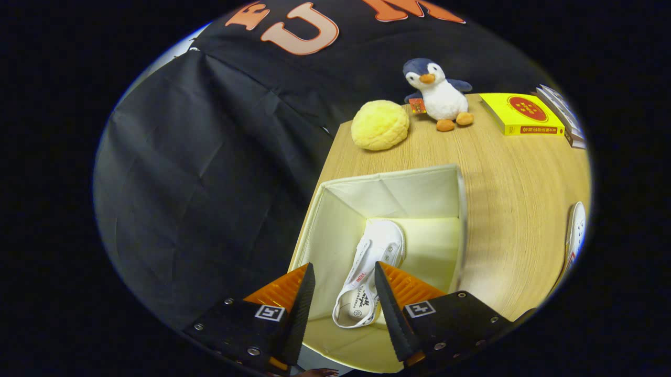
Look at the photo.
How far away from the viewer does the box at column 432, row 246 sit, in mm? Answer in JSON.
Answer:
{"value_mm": 257}
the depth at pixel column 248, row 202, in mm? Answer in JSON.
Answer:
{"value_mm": 748}
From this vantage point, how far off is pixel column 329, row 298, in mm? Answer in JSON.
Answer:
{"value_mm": 265}
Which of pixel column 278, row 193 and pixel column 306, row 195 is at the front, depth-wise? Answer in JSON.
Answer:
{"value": "pixel column 278, row 193"}
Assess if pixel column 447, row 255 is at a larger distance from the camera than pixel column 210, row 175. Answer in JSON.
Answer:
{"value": false}
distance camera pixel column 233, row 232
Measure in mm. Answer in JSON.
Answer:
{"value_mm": 674}
